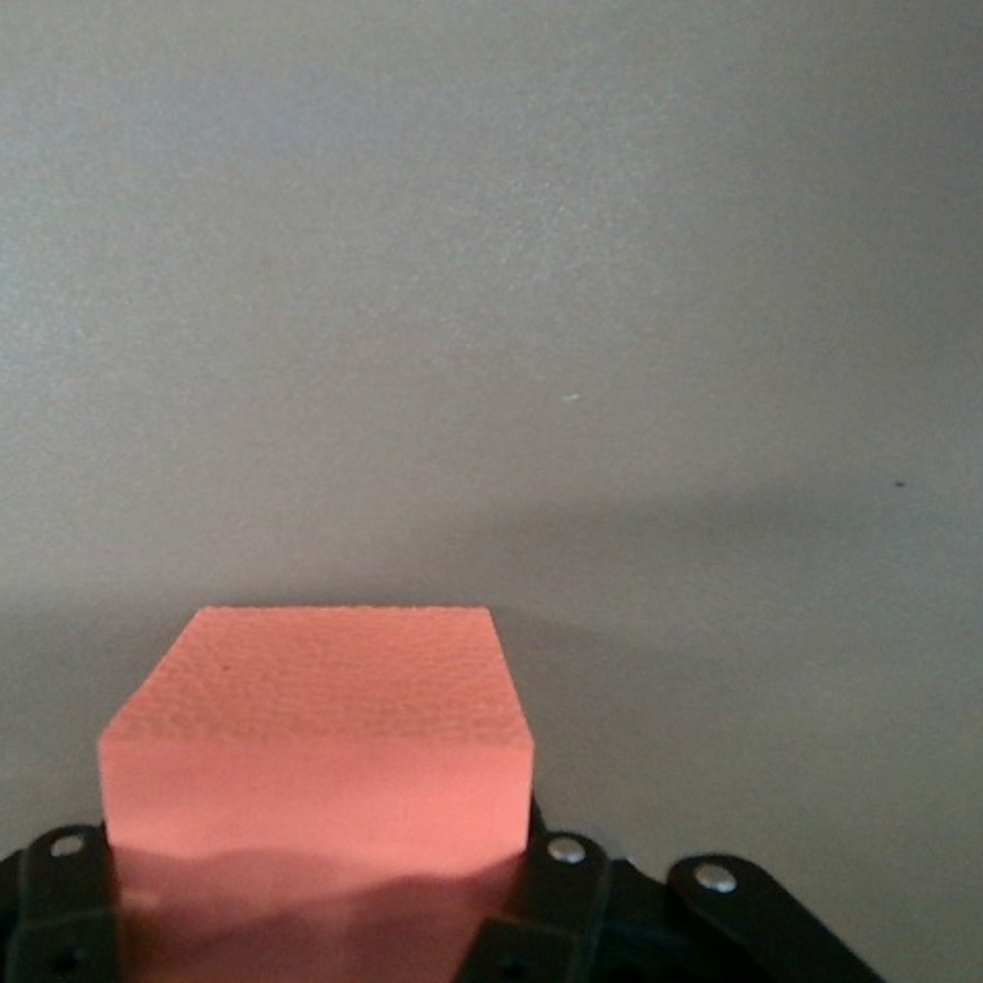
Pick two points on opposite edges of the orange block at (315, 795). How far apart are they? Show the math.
True size ≈ 6.1 cm
Endpoints: (103, 795), (529, 795)
Size in the image = 529 − 103 = 426 px
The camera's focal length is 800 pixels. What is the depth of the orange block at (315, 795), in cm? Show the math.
Distance from the camera = focal length × true size ÷ size in the image = 800 × 6.1 ÷ 426 = 11.5 cm
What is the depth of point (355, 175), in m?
0.155
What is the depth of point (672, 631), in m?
0.167
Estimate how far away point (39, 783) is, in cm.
16.5
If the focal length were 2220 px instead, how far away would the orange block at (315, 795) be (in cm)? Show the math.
Distance from the camera = focal length × true size ÷ size in the image = 2220 × 6.1 ÷ 426 = 31.8 cm
